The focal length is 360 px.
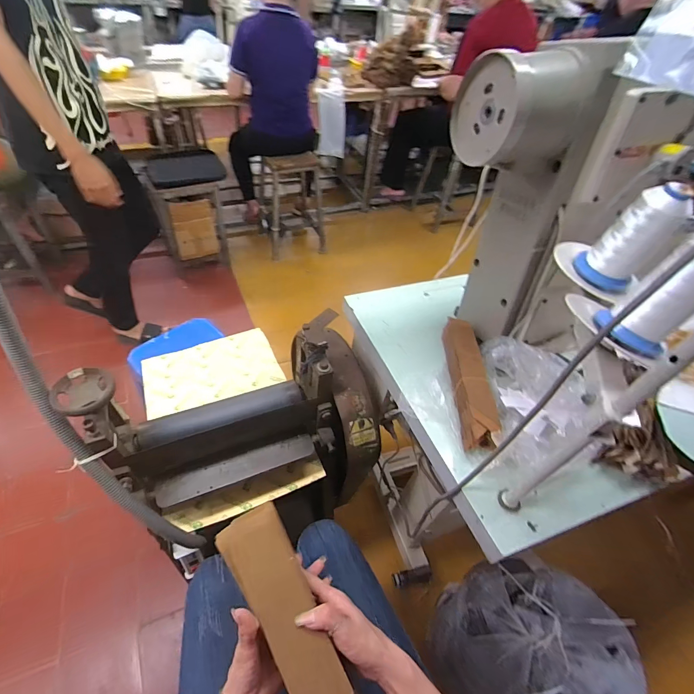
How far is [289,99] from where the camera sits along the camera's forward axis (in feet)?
5.877

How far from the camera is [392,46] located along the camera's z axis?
6.430 ft

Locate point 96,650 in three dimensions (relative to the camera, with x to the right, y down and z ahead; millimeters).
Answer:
(-654, 795, 828)

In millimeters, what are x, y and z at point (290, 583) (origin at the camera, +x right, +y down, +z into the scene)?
(-63, 262, 371)

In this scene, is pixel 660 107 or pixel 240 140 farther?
pixel 240 140

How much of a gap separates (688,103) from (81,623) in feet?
5.174

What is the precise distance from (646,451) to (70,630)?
135.0 cm

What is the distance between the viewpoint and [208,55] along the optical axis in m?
1.790

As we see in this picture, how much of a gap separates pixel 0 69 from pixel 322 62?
5.834ft

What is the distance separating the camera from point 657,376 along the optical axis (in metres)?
0.315

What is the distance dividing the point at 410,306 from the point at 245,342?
0.476 m

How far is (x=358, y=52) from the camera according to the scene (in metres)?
2.248

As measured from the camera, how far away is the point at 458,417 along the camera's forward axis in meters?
0.545

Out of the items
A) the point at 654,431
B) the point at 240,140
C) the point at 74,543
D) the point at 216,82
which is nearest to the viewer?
the point at 654,431

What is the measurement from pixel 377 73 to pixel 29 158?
1.763 metres

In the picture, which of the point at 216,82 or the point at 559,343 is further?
the point at 216,82

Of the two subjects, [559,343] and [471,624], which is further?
[471,624]

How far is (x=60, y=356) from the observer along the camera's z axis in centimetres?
135.0

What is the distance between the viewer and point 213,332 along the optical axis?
3.432 feet

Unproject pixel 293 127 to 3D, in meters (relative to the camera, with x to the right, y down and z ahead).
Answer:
(-0.290, -1.132, 1.914)

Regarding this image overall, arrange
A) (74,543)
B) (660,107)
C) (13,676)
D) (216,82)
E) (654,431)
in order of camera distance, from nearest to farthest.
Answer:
1. (660,107)
2. (654,431)
3. (13,676)
4. (74,543)
5. (216,82)

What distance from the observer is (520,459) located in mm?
485

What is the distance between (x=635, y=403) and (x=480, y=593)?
2.492 feet
